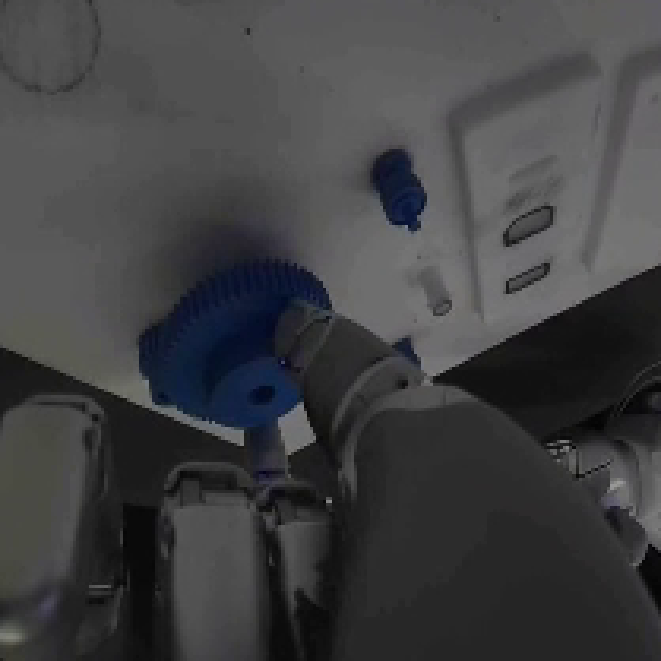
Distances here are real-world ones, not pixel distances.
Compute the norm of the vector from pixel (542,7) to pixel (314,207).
~86 mm
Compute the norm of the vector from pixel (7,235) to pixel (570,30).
~171 mm
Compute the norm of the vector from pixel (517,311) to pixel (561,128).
~110 mm
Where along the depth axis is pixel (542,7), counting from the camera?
Its depth is about 104 mm.
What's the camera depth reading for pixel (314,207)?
The depth is 143 mm.
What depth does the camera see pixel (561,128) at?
Depth: 130 mm.
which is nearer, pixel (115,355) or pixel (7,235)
Pixel (7,235), it seems.
